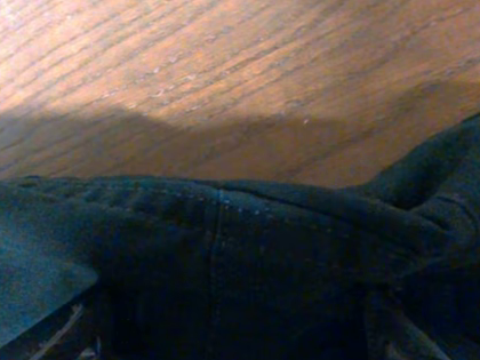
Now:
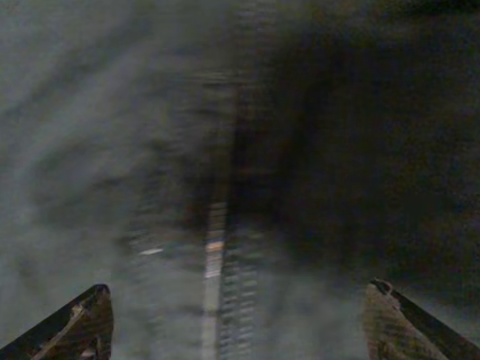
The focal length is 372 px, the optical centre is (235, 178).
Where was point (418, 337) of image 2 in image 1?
on the gripper
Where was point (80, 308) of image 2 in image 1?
on the gripper
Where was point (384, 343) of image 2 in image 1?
on the gripper
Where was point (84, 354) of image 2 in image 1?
on the gripper
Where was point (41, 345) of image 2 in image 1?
on the gripper
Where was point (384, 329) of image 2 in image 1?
on the gripper
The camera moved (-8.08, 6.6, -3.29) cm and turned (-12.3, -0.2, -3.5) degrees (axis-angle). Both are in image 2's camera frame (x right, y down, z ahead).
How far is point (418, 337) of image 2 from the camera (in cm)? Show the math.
Same point in image 1: it moves with the camera, so can't triangulate
Depth by eye: about 6.9 cm
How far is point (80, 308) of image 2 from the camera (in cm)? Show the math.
Same point in image 1: it moves with the camera, so can't triangulate
Depth by eye: about 8.0 cm
